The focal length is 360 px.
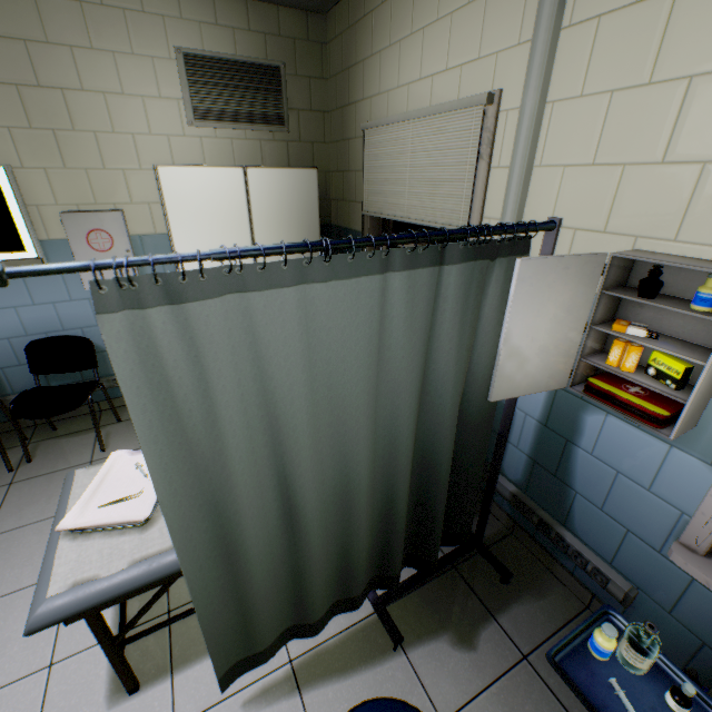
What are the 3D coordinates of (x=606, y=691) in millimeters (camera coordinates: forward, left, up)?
(1019, -718, -960)

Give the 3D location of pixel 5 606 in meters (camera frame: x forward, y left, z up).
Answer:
(1.89, 1.87, -1.33)

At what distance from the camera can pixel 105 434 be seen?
316 cm

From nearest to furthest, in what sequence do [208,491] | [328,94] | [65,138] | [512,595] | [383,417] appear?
[208,491]
[383,417]
[512,595]
[65,138]
[328,94]

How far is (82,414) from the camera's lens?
341cm

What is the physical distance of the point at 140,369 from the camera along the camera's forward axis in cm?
83

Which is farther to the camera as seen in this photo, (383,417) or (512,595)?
(512,595)

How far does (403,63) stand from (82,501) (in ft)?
10.1

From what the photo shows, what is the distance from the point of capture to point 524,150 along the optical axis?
1.67 meters

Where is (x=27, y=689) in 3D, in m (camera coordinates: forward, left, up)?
(1.59, 1.47, -1.49)

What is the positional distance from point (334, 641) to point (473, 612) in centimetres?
74

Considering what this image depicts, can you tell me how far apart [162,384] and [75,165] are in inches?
115

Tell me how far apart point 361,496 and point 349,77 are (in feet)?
10.6

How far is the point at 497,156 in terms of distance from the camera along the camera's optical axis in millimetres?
1856

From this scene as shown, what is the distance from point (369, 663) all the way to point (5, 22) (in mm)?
4317

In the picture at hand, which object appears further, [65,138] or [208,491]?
[65,138]

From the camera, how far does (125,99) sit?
8.82 feet

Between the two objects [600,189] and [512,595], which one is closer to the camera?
[600,189]

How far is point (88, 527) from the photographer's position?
1455mm

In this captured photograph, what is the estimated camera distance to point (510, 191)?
5.83 ft

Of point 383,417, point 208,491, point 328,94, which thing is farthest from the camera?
point 328,94

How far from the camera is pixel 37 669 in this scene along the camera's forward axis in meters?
1.65

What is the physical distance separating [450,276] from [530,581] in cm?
189
